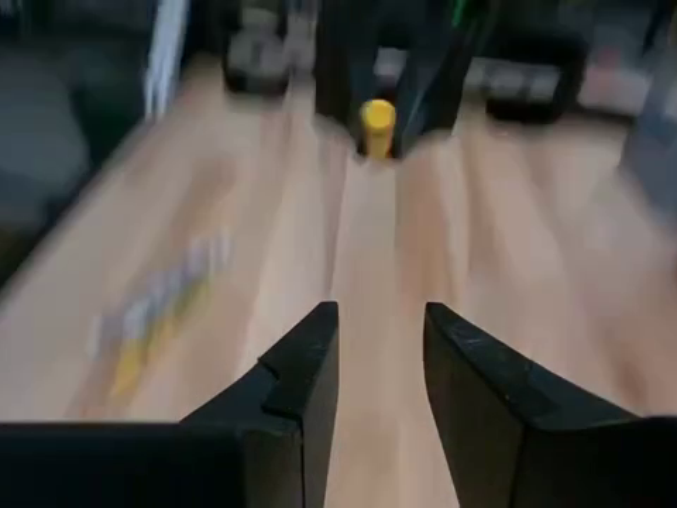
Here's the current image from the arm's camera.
Could you tell me how far apart point (x=615, y=388) and point (x=633, y=360) really are (centimeters)?
3.1cm
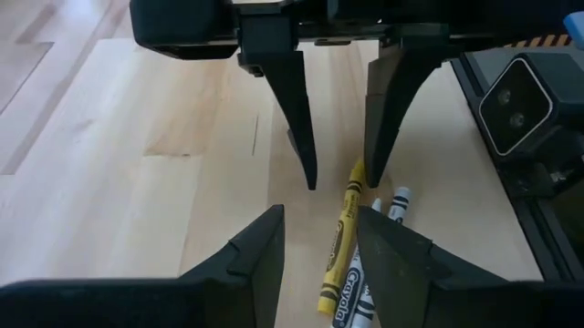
Could you tell me how far apart point (x=495, y=196) and point (x=300, y=167) really are (centimeters)?
11.5cm
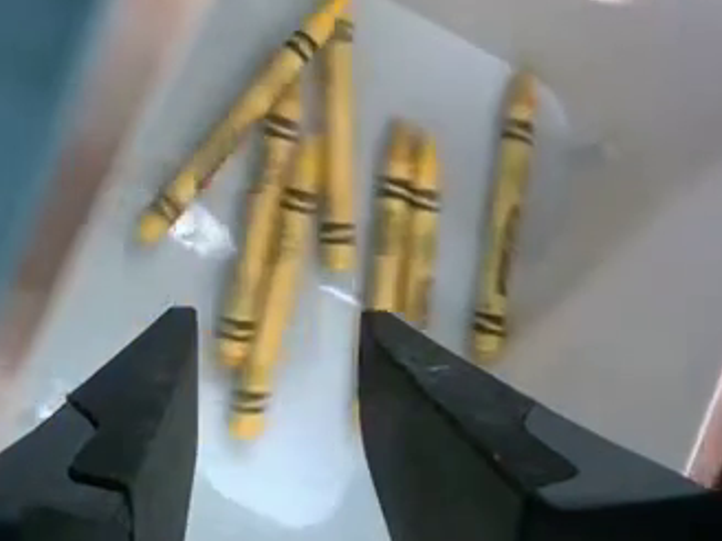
Could you tell me how far apart point (x=648, y=451) and point (x=403, y=227) really are (centimeters)?
9.0cm
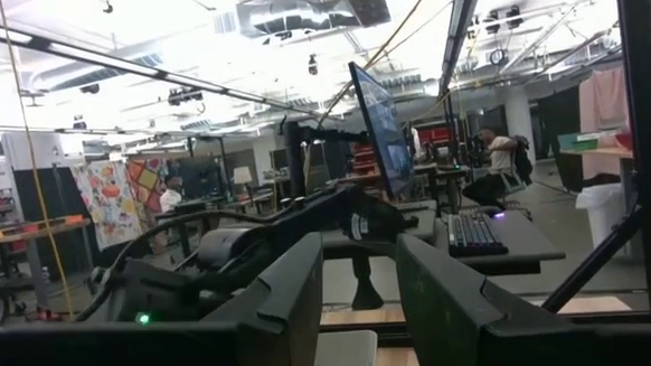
Could you tell me how far apart point (x=628, y=235) and point (x=505, y=270) really are (centimeters)?
37.7cm
